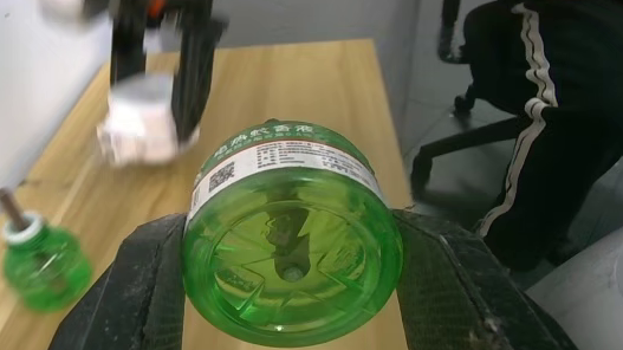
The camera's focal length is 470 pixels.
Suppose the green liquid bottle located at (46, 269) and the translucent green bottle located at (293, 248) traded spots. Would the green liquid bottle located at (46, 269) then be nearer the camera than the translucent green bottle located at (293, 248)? Yes
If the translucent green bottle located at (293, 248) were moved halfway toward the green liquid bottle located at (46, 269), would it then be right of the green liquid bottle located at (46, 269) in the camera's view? Yes
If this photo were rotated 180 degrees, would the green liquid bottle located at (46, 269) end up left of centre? No
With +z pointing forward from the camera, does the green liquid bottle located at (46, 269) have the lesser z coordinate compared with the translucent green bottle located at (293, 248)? No
